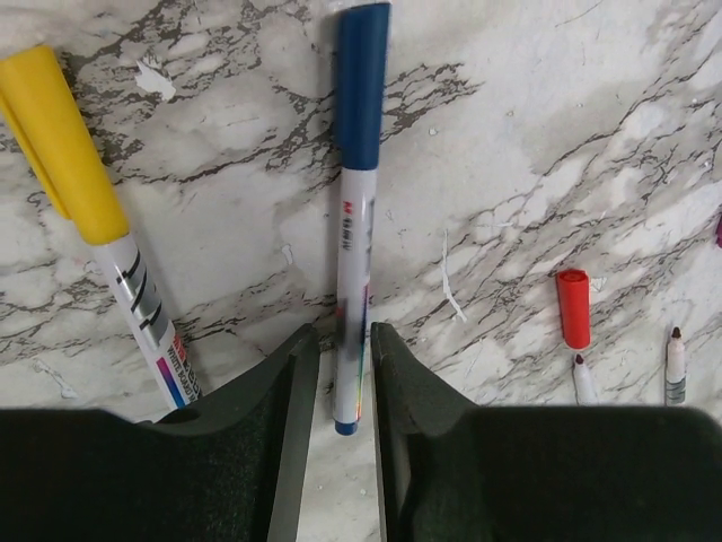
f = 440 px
Which sideways nudge to the blue plastic cap seen at (346, 429) is the risky one with the white red-tipped marker pen seen at (675, 378) nearby, right or left from the camera's view?
Answer: right
Would it be a mistake to describe the white red-tipped marker pen seen at (675, 378) as being to the right of the blue plastic cap seen at (346, 429) in this photo?
Answer: no
Seen through the front of a slide of this image, which side holds the red cap seen at (572, 281), left or right?
Answer: right
Pulled directly away from the camera, would the blue plastic cap seen at (346, 429) lead the way ahead of the white red-tipped marker pen seen at (675, 378)?
Answer: no
With y pointing up, when moving the mouse from the white red-tipped marker pen seen at (675, 378) to the red cap seen at (572, 281), is the vertical offset positive or negative?
Answer: positive
